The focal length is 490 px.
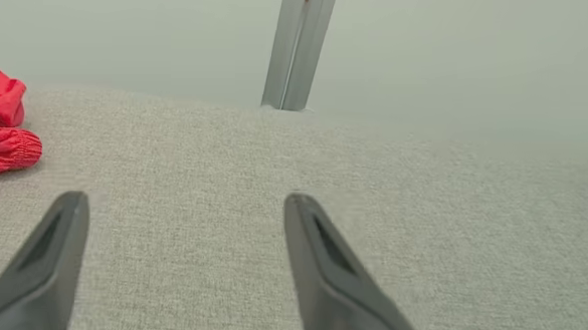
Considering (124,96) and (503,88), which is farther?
(503,88)

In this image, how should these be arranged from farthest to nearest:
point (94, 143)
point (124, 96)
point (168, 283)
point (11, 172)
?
point (124, 96), point (94, 143), point (11, 172), point (168, 283)

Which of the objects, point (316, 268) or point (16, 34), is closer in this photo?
point (316, 268)

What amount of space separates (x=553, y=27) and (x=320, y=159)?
1.883ft

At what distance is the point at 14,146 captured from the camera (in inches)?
11.00

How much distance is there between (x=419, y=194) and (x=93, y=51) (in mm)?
554

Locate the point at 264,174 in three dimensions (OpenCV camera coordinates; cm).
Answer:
(-2.1, 0.6, 35.7)

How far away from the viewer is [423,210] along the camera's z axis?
36.1cm

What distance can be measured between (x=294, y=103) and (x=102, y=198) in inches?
21.68

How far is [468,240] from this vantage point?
0.341 m

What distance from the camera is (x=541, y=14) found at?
2.616 feet

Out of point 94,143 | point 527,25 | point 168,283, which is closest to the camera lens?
point 168,283

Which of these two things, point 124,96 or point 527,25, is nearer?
point 124,96

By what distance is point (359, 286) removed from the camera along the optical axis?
0.274 feet

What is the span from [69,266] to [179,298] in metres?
0.168

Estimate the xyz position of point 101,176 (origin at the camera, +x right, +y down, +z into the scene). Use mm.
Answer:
(-128, 7, 310)

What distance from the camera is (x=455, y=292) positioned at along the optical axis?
0.969 ft

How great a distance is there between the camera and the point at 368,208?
1.138 feet

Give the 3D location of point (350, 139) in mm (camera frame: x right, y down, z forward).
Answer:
(46, -21, 446)

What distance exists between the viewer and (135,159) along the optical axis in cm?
33.5

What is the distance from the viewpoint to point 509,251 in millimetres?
342

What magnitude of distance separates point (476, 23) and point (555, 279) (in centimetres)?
54.6

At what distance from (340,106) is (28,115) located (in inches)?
21.26
